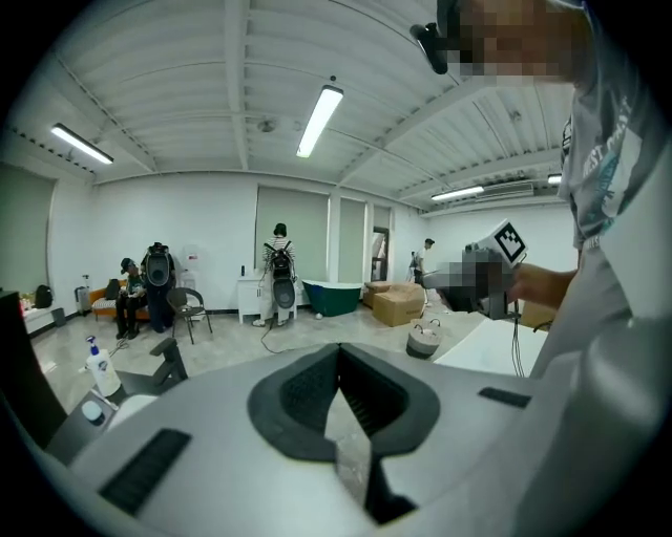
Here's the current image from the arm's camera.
- Estimate the real-world distance between the spot at pixel (288, 280) and the spot at pixel (197, 211).
(A) 3.5 m (B) 2.1 m
- (B)
- The spot at pixel (403, 343) is how far from the camera?
(A) 1.9 m (B) 1.2 m (C) 3.2 m
- (A)
- I want to know how far the spot at pixel (288, 280) is from the camera.
(A) 5.7 m (B) 2.2 m (C) 9.2 m (D) 3.5 m
- (B)
- the depth at the spot at pixel (197, 211)?
(A) 2.2 m (B) 3.7 m
- (A)
- What's the difference between how far the spot at pixel (309, 314) is and how far the spot at pixel (470, 341) is from the camera?
(A) 1.9 m (B) 4.6 m (C) 3.0 m (D) 1.3 m
- (A)
- How much depth separates the spot at pixel (273, 306) from the spot at pixel (307, 239)?
(A) 2.7 m (B) 1.5 m (C) 0.8 m (D) 4.7 m
- (C)
